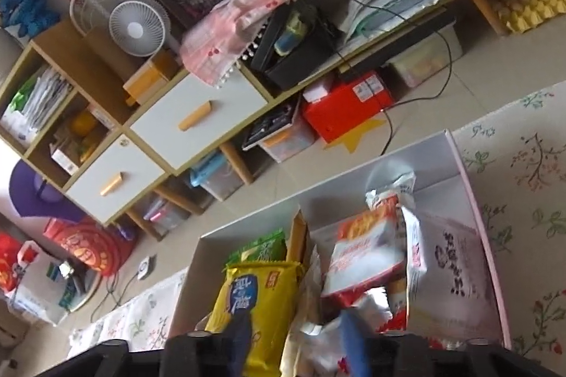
The distance from the camera to the blurred silver packet @ (322, 341) is 8.3 inches.
The length of the red box @ (348, 104) is about 8.8 inches.
Seen from the camera, the red box @ (348, 104) lies at a depth of 38.2 inches.
